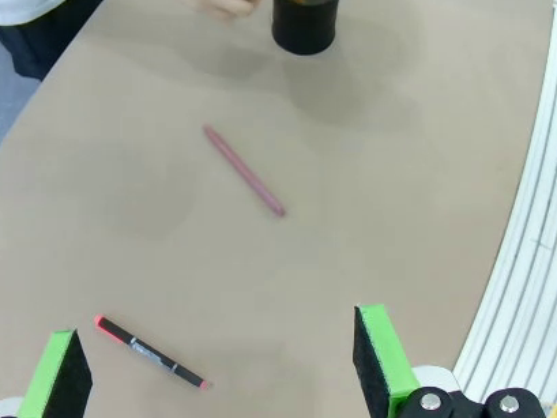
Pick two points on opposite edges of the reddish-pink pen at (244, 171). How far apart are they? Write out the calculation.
Real size ≈ 14.1 cm
Edges: (204, 126), (283, 214)
Apparent size = √((283 − 204)² + (214 − 126)²) = 118 px
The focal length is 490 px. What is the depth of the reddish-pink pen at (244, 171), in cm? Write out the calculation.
Depth = focal length × real size ÷ apparent size = 490 × 14.1 ÷ 118 = 58.6 cm
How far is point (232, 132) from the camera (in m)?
0.579
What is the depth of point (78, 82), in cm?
62.7
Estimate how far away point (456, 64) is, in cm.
57.4
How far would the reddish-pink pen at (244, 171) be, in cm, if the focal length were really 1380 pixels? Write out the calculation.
Depth = focal length × real size ÷ apparent size = 1380 × 14.1 ÷ 118 = 164.9 cm
